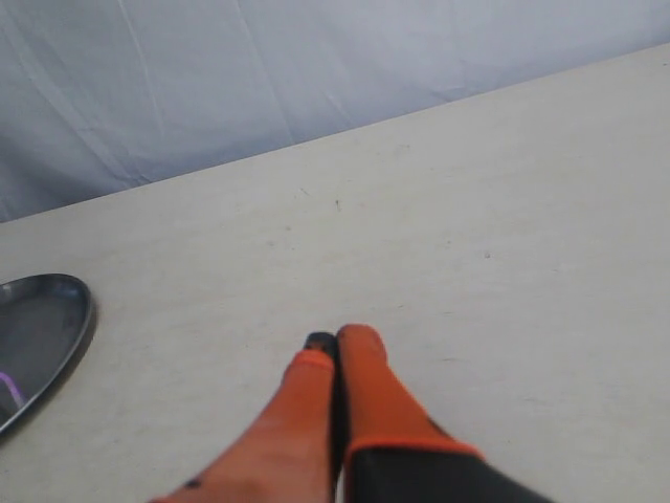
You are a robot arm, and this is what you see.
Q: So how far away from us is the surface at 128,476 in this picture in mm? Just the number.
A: 335
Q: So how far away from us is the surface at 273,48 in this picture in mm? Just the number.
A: 677
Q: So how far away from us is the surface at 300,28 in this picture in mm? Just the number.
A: 661
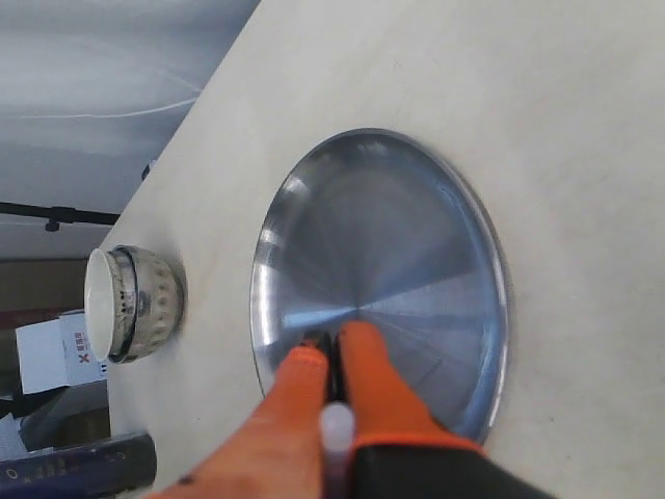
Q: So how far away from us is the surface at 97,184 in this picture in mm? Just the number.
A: 1217
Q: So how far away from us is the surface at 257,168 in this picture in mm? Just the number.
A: 508
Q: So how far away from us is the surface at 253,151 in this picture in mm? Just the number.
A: 515
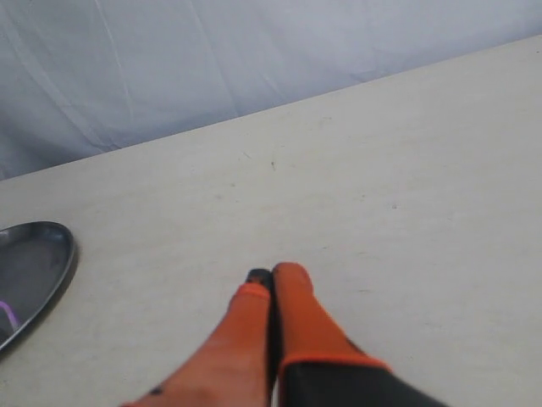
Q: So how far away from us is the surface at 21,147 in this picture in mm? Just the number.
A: 818
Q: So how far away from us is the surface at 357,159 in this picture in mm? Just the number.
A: 488
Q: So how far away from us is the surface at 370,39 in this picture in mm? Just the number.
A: 667
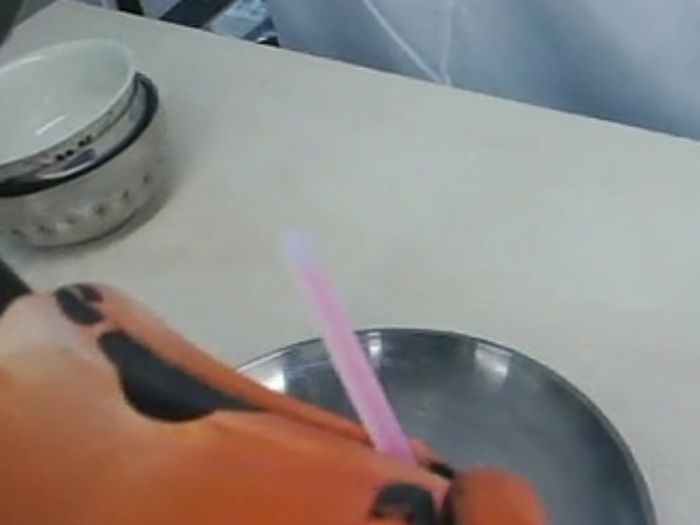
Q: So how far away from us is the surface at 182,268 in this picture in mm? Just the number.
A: 629
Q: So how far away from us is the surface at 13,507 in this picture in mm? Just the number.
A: 162
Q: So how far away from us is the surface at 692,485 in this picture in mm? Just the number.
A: 436
